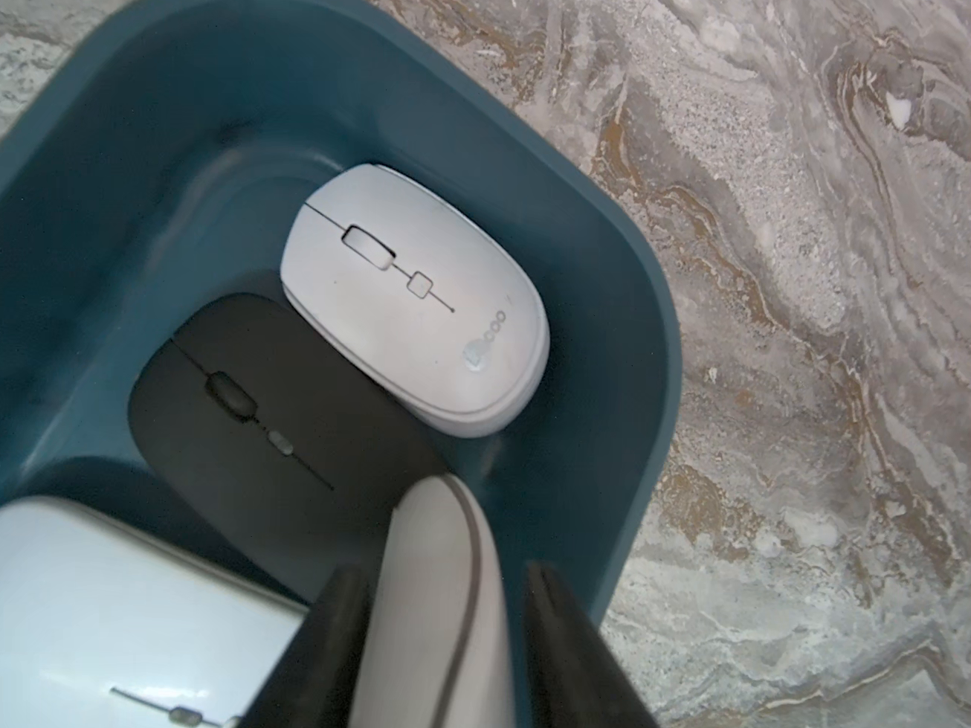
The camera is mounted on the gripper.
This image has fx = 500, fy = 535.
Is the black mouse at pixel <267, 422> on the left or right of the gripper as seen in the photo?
Left, judging by the image.

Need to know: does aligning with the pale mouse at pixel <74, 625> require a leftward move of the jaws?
Yes.

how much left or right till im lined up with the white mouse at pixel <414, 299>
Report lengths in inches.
About 0.5 inches to the left.

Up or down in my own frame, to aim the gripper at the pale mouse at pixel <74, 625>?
It's down.

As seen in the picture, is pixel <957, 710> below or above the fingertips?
In the picture, pixel <957, 710> is below the fingertips.

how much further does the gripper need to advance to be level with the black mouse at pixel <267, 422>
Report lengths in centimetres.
5.3 centimetres from the fingertips.

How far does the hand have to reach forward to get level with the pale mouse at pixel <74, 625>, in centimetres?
Approximately 1.6 centimetres.

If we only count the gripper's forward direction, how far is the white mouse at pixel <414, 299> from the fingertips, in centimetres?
Approximately 8.0 centimetres.

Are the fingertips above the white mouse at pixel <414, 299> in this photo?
No.

